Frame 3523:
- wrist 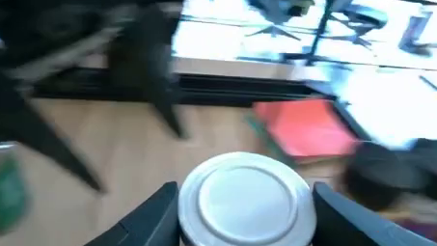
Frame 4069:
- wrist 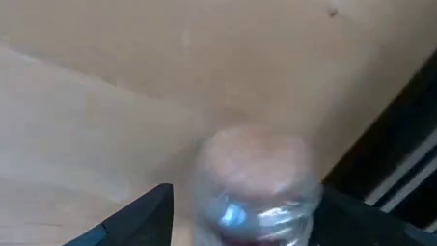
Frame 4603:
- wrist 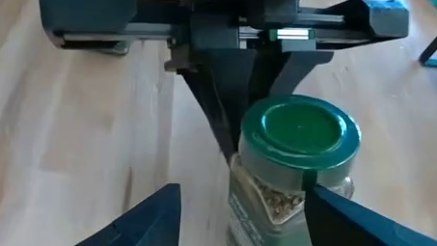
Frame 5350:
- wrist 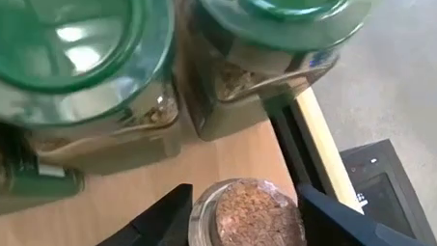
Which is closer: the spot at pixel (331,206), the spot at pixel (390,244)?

The spot at pixel (390,244)

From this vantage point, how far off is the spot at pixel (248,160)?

Approx. 16.7 cm

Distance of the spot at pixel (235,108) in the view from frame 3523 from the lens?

Approx. 52.6 cm

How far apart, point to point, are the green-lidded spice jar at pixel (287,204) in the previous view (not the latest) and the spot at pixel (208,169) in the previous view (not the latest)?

Approx. 11.1 cm

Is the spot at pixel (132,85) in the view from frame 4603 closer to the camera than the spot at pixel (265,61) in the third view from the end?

No

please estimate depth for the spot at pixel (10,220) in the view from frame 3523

Approx. 28.0 cm

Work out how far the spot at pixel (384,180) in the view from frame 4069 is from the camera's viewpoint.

Approx. 11.9 cm

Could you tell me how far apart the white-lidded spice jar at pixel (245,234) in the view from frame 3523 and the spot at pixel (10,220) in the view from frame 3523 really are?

Approx. 28.3 cm

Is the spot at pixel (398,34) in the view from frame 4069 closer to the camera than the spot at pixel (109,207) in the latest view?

Yes

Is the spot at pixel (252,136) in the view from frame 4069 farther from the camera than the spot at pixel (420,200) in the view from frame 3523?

No

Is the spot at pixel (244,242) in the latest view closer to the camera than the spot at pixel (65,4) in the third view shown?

Yes

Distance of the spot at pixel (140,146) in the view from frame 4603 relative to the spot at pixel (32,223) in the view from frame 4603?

Approx. 8.3 cm

